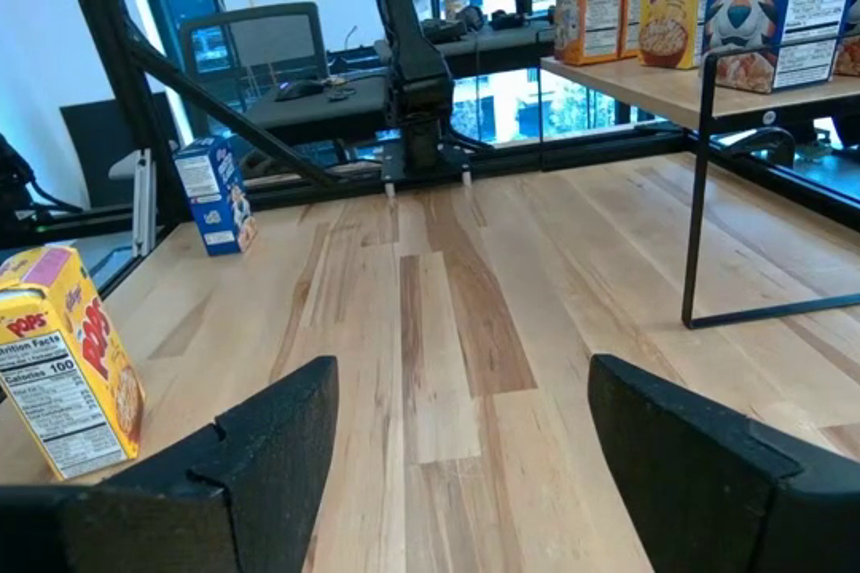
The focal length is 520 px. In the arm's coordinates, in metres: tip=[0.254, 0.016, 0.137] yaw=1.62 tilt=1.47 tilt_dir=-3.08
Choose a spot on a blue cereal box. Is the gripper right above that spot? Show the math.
Blue cereal box: at (773, 77)
Spot straight below the gripper: below the image
Error right in the image ≈ 0.210 m
Error up in the image ≈ 0.250 m
Image right, in the arm's axes = (cos(yaw), sin(yaw)) = (cos(1.62), sin(1.62)) = (-0.049, 0.999)
Image up, in the arm's axes = (-sin(yaw), cos(yaw)) = (-0.999, -0.049)
Move = error right * image right + error up * image up = 0.210 * (-0.049, 0.999) + 0.250 * (-0.999, -0.049) = (-0.260, 0.198) m
New position = tip + move = (0.254, 0.016) + (-0.260, 0.198) = (-0.006, 0.214) m
Length of the move = sqrt((-0.260)^2 + 0.198^2) = 0.327 m
Lined up (within 0.02 m)? 0.327 >= 0.02, so no
